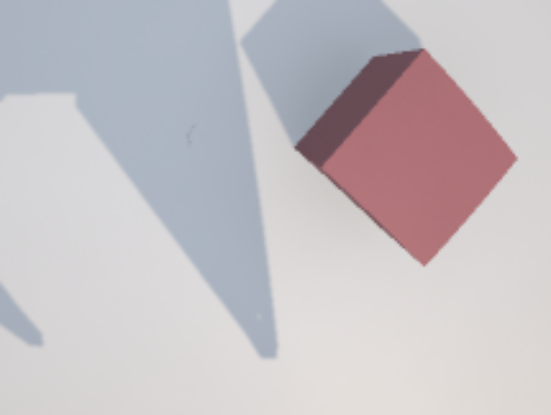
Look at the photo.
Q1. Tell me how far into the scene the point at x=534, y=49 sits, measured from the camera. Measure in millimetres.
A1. 132 millimetres

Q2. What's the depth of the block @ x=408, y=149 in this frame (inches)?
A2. 3.9 inches

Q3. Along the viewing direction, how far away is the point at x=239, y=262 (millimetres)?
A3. 135 millimetres

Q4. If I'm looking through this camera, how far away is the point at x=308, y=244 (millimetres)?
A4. 137 millimetres

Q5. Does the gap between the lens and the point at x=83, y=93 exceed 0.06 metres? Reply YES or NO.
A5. YES

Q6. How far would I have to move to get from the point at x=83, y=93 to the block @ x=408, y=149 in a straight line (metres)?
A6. 0.081 metres

